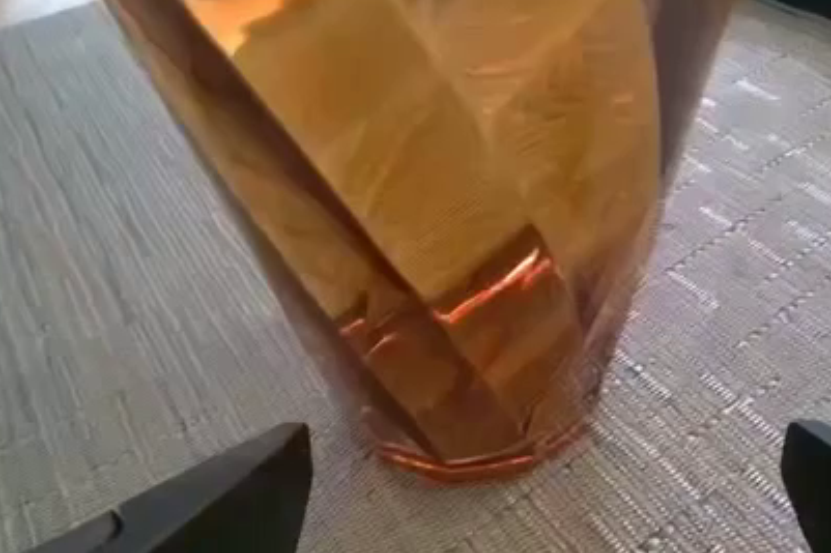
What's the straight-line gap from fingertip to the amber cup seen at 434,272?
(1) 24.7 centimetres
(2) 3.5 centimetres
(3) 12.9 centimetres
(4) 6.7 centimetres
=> 2
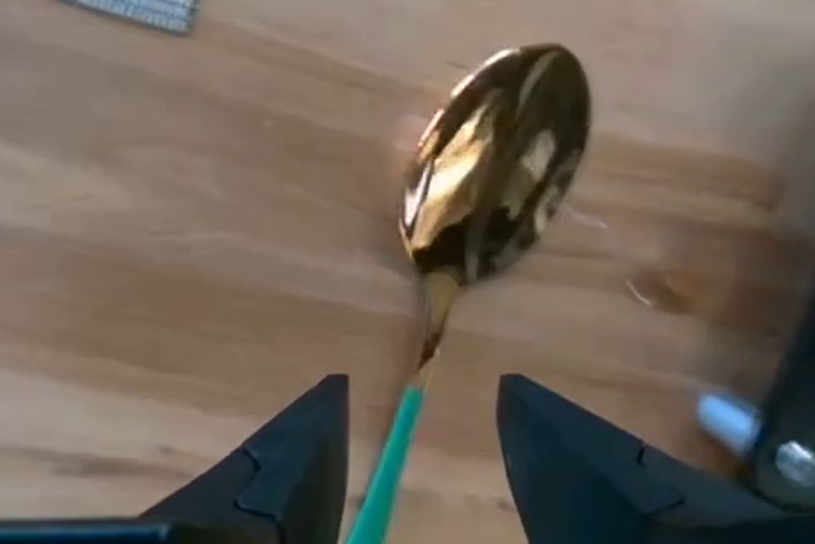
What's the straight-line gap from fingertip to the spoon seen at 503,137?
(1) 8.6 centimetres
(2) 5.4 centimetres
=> 2
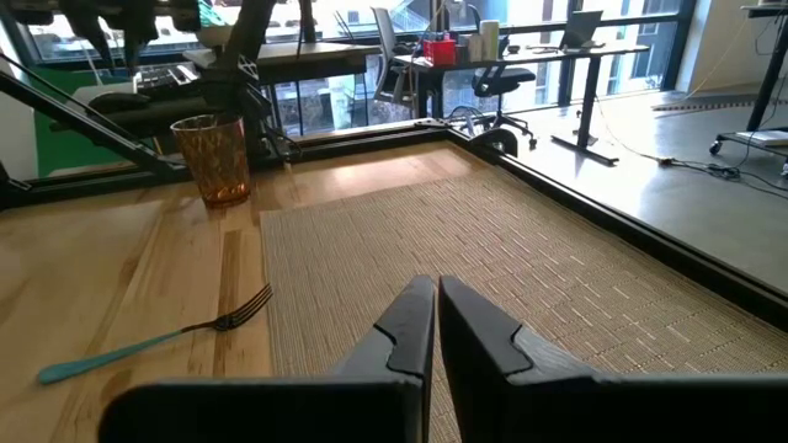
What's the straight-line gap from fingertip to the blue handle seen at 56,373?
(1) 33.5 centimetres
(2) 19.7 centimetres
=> 1
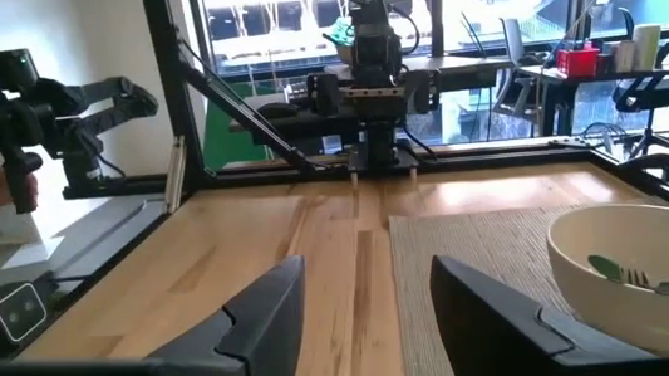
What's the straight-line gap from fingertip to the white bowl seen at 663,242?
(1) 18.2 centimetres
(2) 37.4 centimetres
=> 2
